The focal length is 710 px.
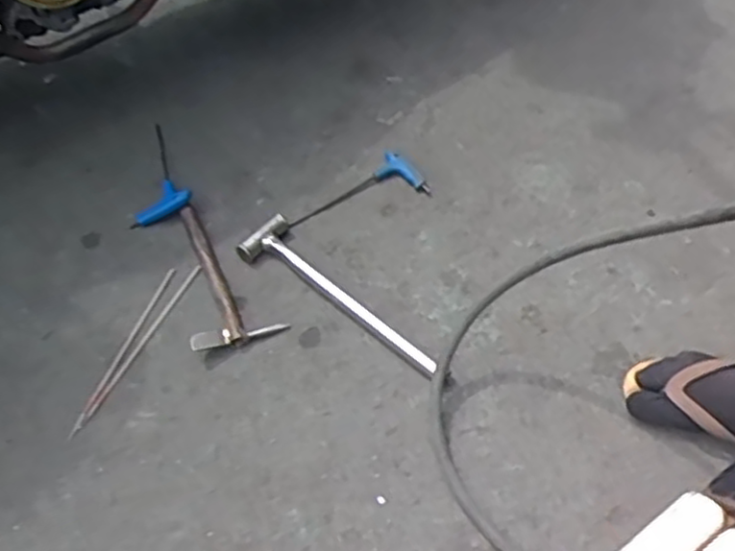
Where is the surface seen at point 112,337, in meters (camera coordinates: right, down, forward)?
(-0.303, 0.074, 0.848)

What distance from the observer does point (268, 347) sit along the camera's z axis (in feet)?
2.80

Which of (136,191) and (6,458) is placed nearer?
(6,458)

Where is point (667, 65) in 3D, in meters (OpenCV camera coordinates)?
(0.477, -0.334, 1.134)

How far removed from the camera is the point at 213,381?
815mm

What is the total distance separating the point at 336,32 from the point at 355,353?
61.8 centimetres

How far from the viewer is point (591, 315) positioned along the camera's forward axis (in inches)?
34.48

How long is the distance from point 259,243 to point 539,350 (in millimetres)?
374

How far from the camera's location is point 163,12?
3.777 ft

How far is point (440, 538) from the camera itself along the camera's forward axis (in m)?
0.72

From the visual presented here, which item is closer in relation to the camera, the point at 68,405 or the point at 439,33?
the point at 68,405

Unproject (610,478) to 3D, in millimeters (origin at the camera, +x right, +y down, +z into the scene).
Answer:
(257, 215, 754)

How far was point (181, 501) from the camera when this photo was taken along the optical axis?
2.433ft

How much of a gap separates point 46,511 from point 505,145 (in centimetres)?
75.4

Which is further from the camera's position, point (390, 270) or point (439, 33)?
point (439, 33)

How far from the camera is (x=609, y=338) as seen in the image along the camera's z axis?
2.800 feet

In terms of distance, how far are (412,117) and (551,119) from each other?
0.21 meters

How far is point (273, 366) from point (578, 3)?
856 mm

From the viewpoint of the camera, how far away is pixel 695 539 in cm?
16.6

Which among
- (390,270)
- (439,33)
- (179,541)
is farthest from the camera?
(439,33)

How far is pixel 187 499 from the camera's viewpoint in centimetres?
74.2

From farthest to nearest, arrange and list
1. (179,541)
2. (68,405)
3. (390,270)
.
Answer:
(390,270)
(68,405)
(179,541)

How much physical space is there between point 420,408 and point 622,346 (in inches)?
10.02
